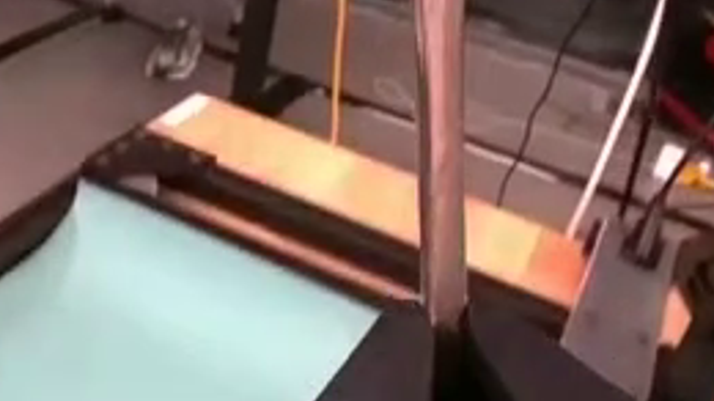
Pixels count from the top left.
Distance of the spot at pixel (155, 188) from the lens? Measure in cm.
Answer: 52.6 centimetres
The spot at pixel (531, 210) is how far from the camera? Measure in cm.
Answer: 223.2 centimetres
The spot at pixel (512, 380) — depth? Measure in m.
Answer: 0.082 metres
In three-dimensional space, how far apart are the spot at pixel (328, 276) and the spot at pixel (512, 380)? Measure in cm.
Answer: 39.9 centimetres
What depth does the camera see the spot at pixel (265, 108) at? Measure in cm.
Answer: 237.5 centimetres
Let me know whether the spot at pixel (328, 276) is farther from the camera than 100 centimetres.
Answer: no
